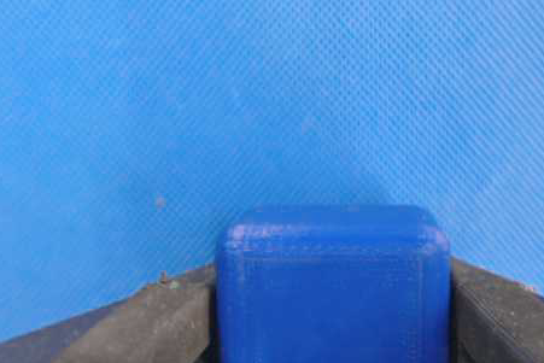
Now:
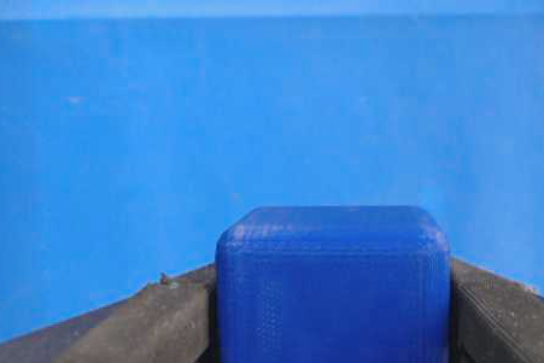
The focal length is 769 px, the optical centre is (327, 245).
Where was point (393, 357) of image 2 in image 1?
moved
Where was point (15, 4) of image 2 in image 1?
out of view
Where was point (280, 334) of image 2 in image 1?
moved
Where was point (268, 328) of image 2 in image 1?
moved
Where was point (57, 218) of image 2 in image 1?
out of view
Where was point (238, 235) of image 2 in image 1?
moved
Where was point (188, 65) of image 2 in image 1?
out of view
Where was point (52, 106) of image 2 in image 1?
out of view
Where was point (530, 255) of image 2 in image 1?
out of view
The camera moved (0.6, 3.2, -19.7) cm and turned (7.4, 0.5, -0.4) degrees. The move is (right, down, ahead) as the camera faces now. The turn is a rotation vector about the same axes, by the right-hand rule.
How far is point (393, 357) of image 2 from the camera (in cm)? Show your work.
Same point in image 1: it moved, so can't triangulate
Depth by eye ≈ 13.7 cm
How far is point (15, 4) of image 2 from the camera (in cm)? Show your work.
Same point in image 1: out of view, so can't triangulate
Depth by eye ≈ 36.1 cm
